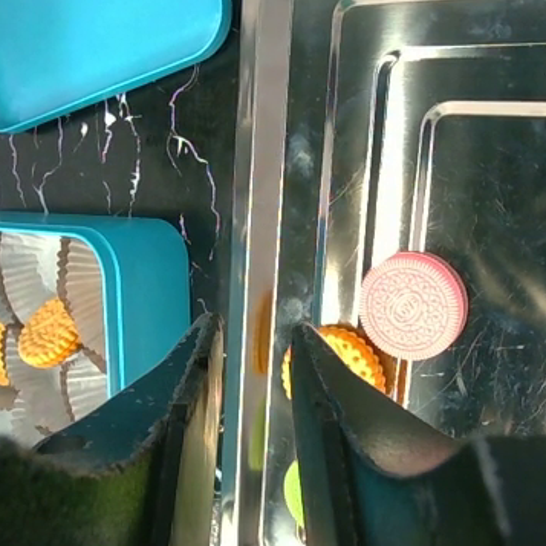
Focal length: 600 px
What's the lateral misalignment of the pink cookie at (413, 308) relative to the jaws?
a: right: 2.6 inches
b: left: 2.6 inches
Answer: a: right: 2.6 inches
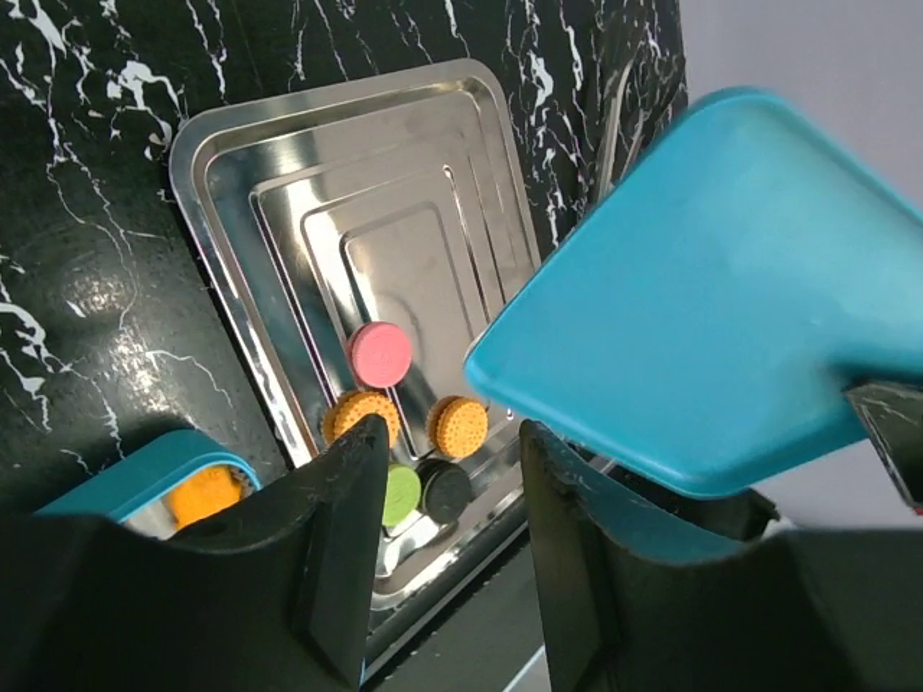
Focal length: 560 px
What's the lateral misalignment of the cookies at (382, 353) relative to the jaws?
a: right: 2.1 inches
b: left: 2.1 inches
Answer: b: left: 2.1 inches
